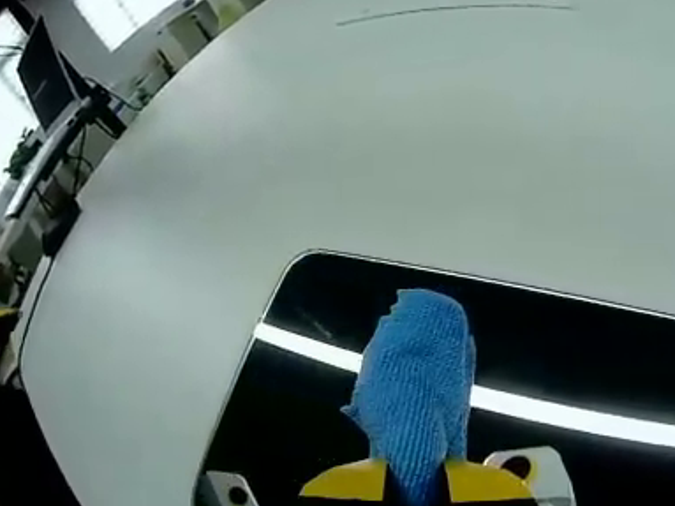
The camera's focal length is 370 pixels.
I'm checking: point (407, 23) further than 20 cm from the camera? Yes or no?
yes
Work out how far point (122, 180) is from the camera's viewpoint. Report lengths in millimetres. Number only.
452
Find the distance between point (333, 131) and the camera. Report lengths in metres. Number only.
0.263
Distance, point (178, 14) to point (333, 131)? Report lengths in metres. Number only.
4.499
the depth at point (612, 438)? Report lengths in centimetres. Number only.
9.1
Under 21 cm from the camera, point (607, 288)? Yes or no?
yes
